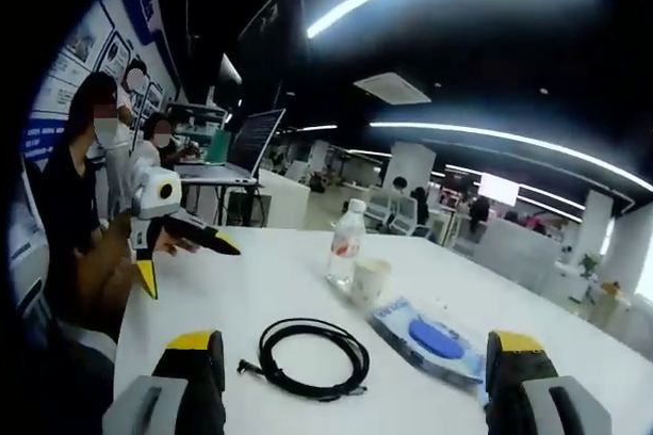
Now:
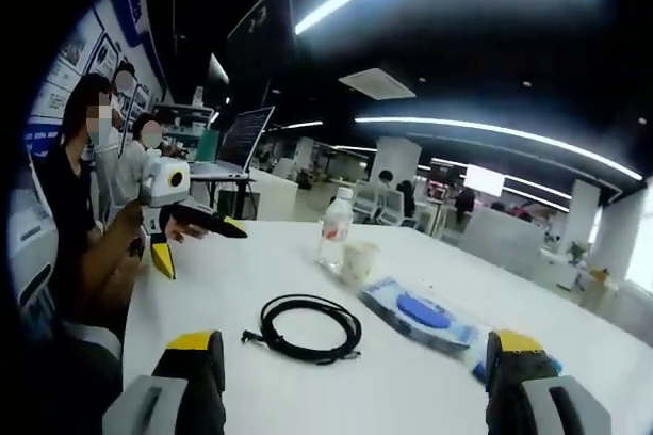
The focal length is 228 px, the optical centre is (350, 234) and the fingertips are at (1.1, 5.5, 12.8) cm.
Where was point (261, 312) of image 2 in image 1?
[260, 340]
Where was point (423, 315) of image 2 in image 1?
[436, 343]
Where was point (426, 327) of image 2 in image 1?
[439, 358]
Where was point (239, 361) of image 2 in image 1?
[236, 390]
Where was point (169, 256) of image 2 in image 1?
[153, 275]
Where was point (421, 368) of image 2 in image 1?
[431, 404]
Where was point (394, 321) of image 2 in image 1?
[405, 351]
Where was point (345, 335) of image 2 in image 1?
[351, 367]
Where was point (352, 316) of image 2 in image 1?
[359, 344]
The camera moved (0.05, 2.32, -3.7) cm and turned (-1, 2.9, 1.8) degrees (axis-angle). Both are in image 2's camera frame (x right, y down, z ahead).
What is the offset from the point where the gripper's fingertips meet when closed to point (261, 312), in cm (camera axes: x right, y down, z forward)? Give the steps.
Same point in image 1: (260, 340)
Lens distortion: too large to triangulate
Estimated depth ≈ 27.8 cm
Right of the camera ≈ -12.0 cm
Down from the camera ≈ 10.6 cm
Offset = (right, down, depth) - fingertips = (-12.0, 10.6, 27.8) - (1.1, 5.5, 12.8) = (-13.1, 5.1, 15.0) cm
Between the fingers? no
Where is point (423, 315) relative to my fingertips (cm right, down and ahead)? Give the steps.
Same point in image 1: (436, 343)
Lens distortion: too large to triangulate
Estimated depth ≈ 34.8 cm
Right of the camera ≈ 12.2 cm
Down from the camera ≈ 13.4 cm
Offset = (right, down, depth) - fingertips = (12.2, 13.4, 34.8) - (1.1, 5.5, 12.8) = (11.1, 7.9, 22.0) cm
Between the fingers? no
